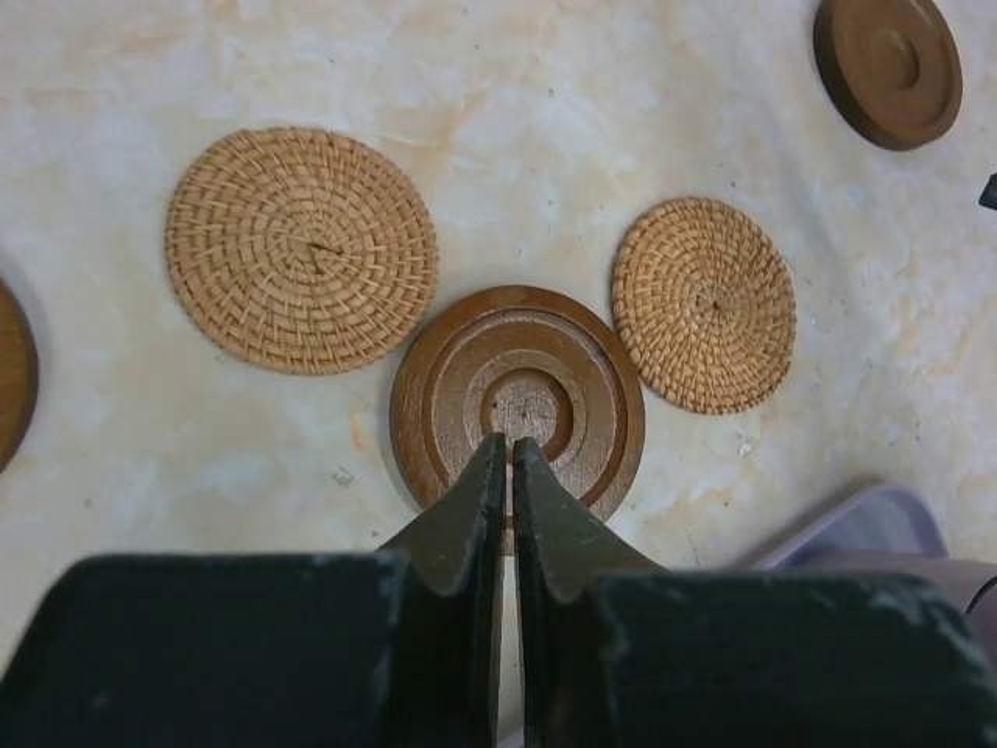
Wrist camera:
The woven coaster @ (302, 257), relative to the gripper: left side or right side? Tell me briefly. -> From what I can see, left.
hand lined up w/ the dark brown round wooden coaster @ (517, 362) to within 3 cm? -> no
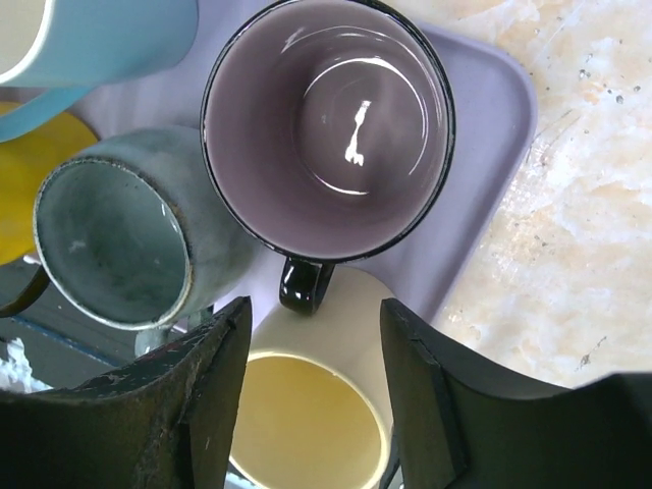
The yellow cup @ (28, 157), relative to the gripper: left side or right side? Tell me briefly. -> From what I can see, left.
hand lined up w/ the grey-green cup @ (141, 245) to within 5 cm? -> no
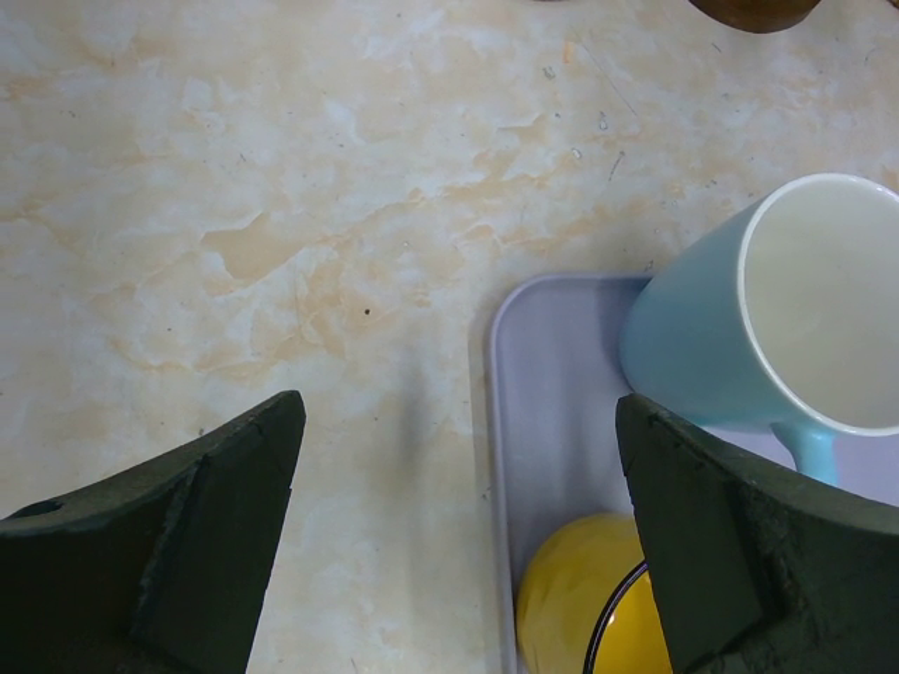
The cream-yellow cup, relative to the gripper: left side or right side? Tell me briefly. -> From what I can see, right.
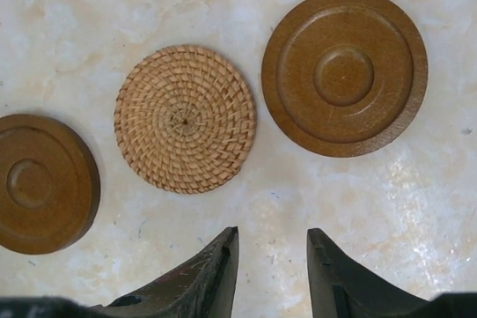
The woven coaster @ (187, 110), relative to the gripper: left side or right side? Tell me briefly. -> From what I can see, left.
